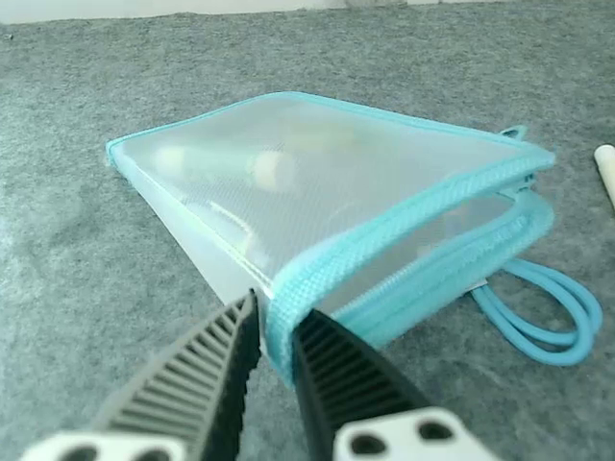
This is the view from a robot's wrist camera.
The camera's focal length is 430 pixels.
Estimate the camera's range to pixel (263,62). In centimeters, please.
32.6 cm
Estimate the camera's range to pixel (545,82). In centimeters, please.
30.2 cm
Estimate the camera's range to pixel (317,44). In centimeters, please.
34.0 cm
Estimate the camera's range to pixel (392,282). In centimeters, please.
13.6 cm
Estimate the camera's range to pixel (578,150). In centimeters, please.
26.2 cm
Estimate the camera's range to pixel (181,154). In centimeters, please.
21.5 cm
